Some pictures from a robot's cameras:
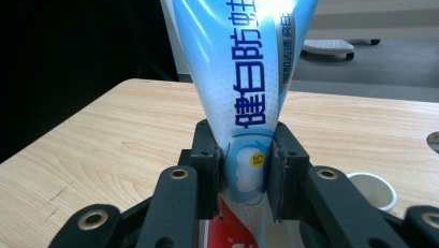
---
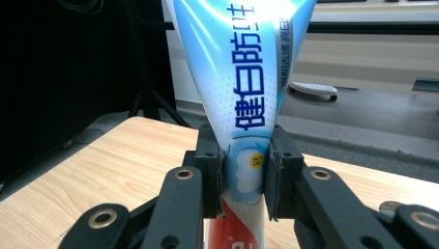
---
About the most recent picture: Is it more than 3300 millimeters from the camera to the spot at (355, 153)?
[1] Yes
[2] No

[2]

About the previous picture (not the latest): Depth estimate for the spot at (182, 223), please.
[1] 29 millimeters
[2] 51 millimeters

[2]

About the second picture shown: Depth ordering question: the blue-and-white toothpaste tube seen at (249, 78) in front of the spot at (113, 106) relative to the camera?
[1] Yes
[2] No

[1]

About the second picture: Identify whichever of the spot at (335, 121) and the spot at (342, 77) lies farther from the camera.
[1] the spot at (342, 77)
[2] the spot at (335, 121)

[2]

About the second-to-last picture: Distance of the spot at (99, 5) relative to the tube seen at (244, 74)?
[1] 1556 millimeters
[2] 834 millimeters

[1]

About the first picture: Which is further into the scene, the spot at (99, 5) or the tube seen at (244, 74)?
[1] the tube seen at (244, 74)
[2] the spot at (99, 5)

[2]

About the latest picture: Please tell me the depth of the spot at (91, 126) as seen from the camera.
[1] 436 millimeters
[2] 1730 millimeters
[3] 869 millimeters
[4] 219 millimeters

[2]

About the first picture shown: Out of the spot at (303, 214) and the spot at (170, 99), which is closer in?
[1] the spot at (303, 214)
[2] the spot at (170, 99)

[1]

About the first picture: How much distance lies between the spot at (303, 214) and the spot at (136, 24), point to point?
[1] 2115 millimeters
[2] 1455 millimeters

[2]

